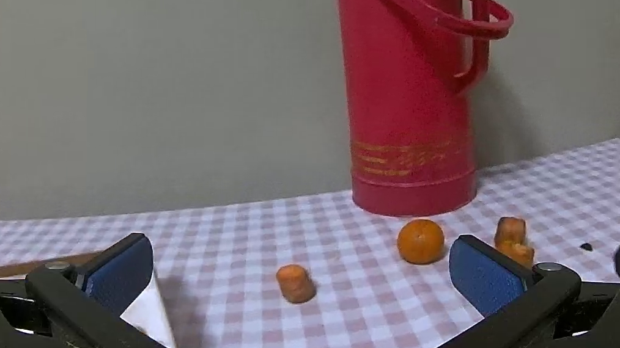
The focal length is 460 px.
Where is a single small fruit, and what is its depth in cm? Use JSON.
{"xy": [296, 282], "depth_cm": 34.5}
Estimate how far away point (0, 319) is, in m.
0.064
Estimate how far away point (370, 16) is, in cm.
47.0
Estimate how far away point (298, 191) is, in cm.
63.9
